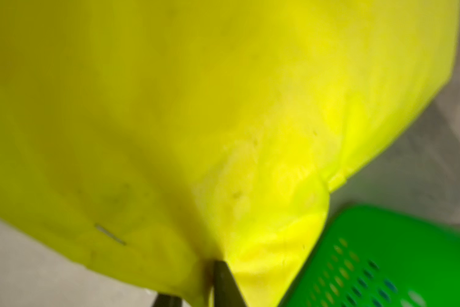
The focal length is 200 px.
- the bright green basket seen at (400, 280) lateral offset from jaws: Right: 13.1 cm.
- Aim at the bright green basket image vertical direction: Down.
- the bright green basket approach depth from fingertips: 2.4 cm.
